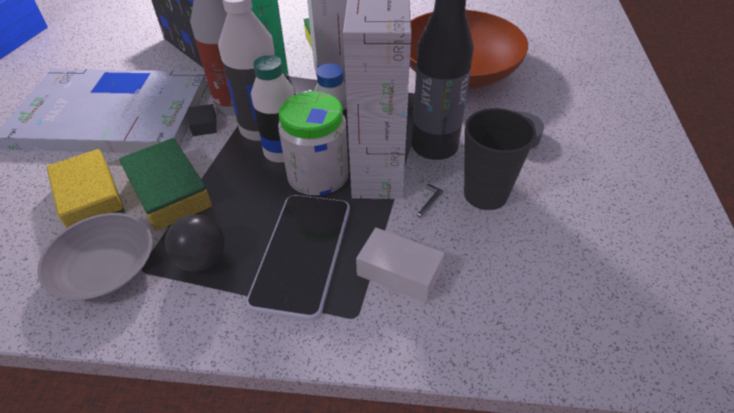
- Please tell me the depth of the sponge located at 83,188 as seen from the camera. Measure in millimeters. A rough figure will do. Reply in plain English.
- Roughly 564 mm from the viewpoint.
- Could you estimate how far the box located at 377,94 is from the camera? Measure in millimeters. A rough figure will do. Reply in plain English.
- I'd estimate 482 mm.
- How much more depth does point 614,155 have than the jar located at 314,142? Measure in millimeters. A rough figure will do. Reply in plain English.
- By about 102 mm.
